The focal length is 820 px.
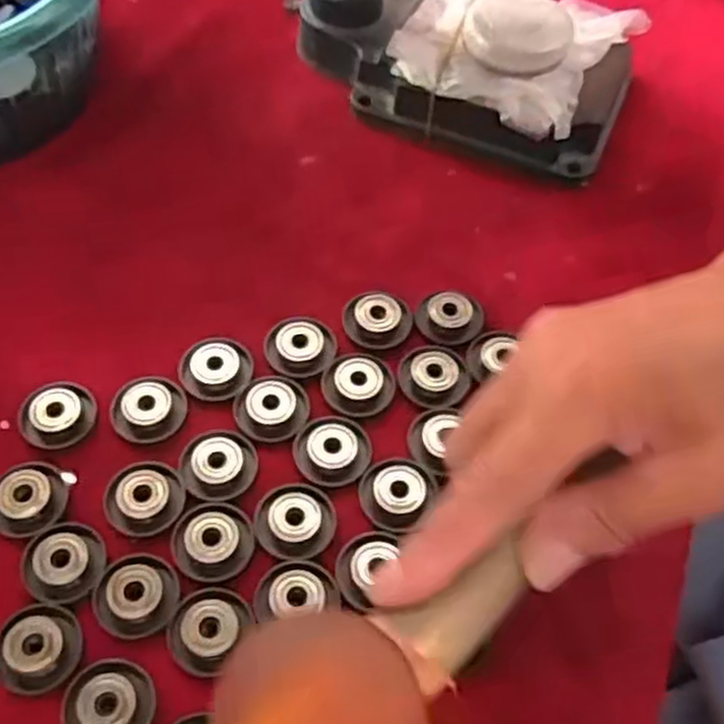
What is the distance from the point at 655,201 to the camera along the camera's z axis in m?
0.447

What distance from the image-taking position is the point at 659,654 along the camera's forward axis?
0.309 metres

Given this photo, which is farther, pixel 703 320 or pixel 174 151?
pixel 174 151

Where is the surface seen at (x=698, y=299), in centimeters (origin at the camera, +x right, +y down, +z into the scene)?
(10.4, -1.9, 25.5)

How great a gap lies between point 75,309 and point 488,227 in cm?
21.8

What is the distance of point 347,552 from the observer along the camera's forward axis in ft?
1.089

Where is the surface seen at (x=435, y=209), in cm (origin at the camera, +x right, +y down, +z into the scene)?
(4.0, -8.2, 44.4)

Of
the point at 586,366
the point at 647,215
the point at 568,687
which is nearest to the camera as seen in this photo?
the point at 586,366

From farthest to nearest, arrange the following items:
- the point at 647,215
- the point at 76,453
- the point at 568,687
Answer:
the point at 647,215
the point at 76,453
the point at 568,687

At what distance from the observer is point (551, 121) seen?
438mm

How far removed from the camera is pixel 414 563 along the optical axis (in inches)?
9.50

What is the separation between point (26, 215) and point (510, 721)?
0.332m

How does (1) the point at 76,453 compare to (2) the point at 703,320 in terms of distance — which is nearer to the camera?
(2) the point at 703,320

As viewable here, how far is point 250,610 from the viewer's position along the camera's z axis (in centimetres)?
31.5

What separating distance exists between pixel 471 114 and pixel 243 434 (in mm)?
222

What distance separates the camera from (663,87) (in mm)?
510

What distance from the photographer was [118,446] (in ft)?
1.170

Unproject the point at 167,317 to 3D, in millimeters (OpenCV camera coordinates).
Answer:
(-94, -21, 391)

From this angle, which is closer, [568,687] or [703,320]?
[703,320]

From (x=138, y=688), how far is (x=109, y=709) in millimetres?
12

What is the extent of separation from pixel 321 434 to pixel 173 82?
25.3 cm

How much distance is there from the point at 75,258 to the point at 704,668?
0.368 metres

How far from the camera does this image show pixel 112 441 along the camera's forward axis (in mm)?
358
